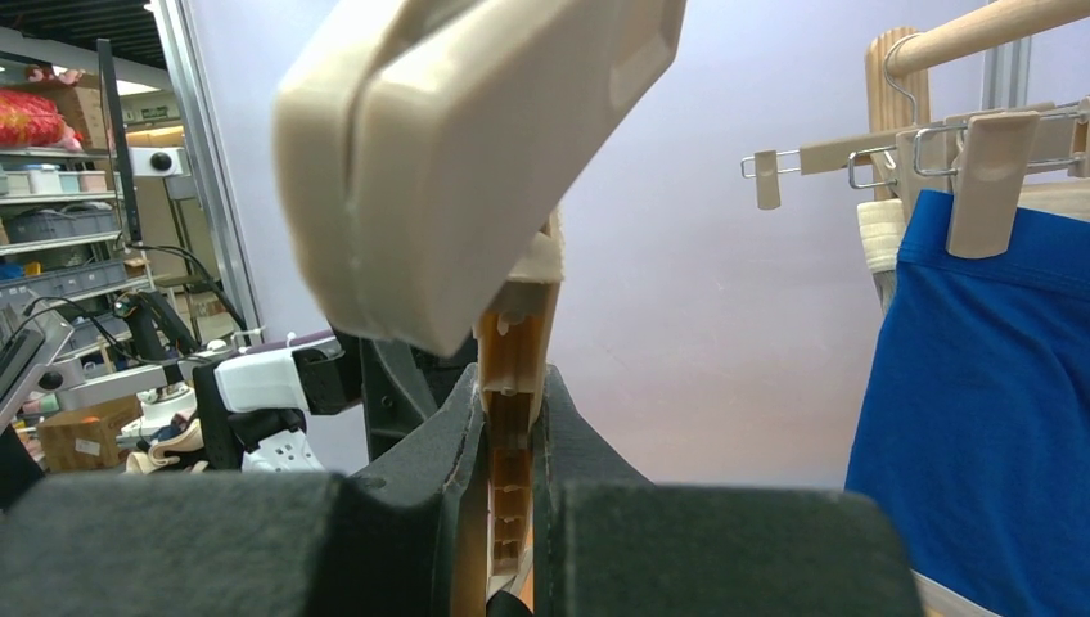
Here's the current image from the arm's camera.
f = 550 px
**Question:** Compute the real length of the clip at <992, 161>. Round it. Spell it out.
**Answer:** Six centimetres.

